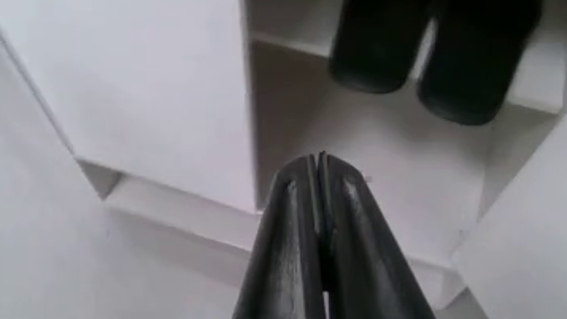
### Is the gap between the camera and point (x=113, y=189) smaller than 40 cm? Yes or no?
No

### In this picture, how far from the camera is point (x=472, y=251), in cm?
61.3 cm

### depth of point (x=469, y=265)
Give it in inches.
24.8 in

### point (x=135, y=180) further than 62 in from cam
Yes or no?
No

